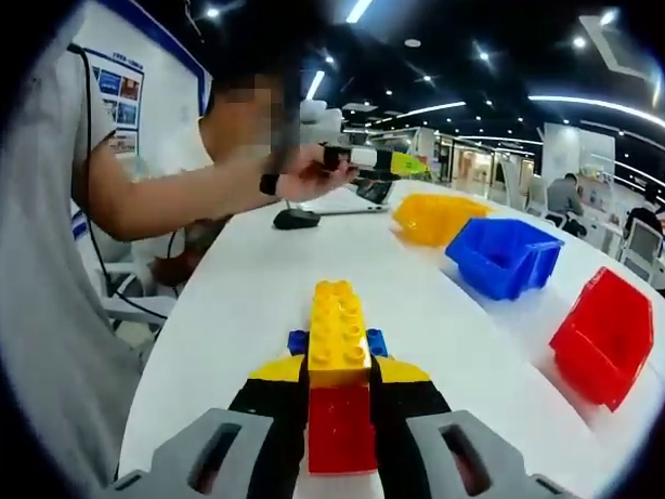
I'd like the distance from the camera to point <435, 419>. Give it in cm. Reply in plain English.
In this image, the depth of point <435, 419> is roughly 4.9 centimeters.
Let me know the depth of point <359, 83>. Give it in cm. Reply in plain English.
The z-distance from the camera to point <359, 83> is 372.5 centimeters.
From this vantage point, how far off is point <487, 200> (cm)? Reply in plain English.
Seen from the camera, point <487, 200> lies at a depth of 98.2 centimeters.
I want to know how far point <394, 141> is from the camera. Give it in cm. Reply in plain English.
Point <394, 141> is at a depth of 63.6 centimeters.
Can you tell how far point <481, 170> is from the camera (cm)? Reply in plain English.
The distance from the camera to point <481, 170> is 446.0 centimeters.
Which is further into the scene, point <445, 214> or point <469, 83>? Reply in plain English.
Between point <445, 214> and point <469, 83>, the greater distance from the camera belongs to point <469, 83>.
Please estimate how far point <481, 170> lies from point <469, 83>. Give it in cm. Reply in plain English.
The real-world distance between point <481, 170> and point <469, 83> is approximately 238.4 centimeters.
